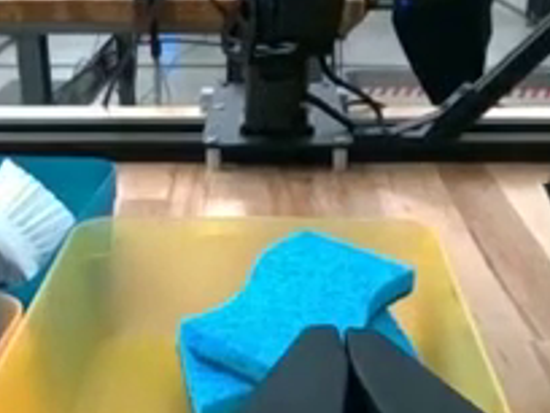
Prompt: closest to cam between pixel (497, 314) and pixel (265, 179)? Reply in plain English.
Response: The nearer one is pixel (497, 314).

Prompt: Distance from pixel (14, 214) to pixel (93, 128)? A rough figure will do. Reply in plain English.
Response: 341mm or so.

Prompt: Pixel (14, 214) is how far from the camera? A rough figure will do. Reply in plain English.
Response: The camera is 516mm from pixel (14, 214).

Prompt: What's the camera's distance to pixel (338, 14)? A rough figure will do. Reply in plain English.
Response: The camera is 730mm from pixel (338, 14).

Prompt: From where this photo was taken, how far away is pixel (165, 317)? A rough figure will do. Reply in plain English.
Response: Estimated at 488mm.

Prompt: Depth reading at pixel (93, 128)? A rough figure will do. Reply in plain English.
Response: Approximately 847mm.

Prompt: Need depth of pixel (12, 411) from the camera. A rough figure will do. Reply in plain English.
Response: 347mm or so.

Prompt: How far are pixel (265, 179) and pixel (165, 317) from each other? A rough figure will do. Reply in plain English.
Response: That's roughly 284mm.

